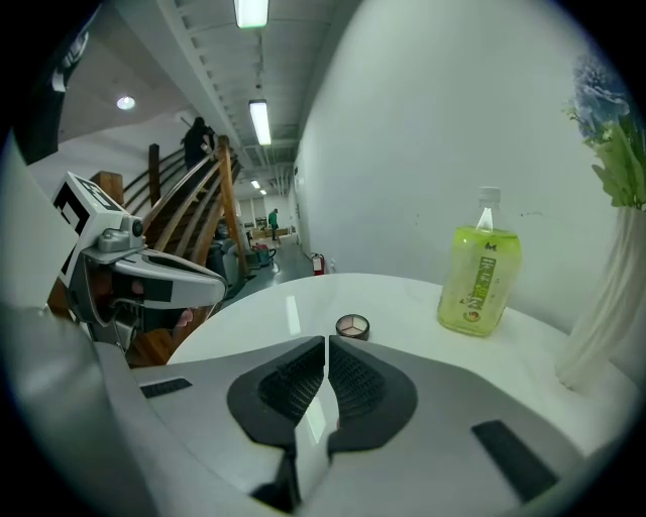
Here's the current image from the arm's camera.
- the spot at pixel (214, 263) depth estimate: 1566 millimeters
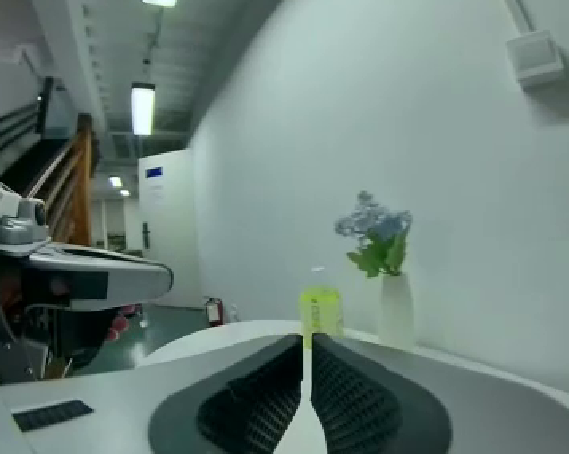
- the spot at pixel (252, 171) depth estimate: 1293 millimeters
